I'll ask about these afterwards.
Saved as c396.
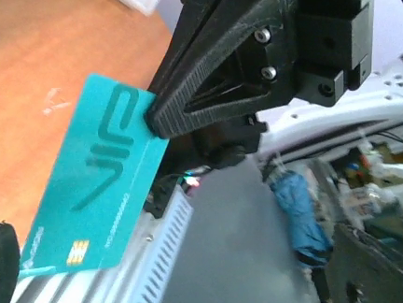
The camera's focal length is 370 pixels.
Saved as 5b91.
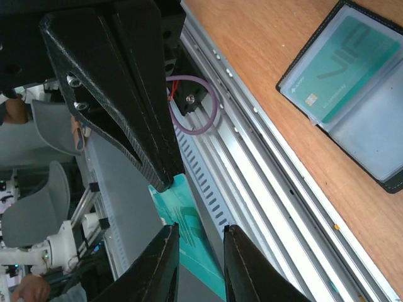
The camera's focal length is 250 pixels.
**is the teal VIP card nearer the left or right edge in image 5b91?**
right

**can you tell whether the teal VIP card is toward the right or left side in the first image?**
left

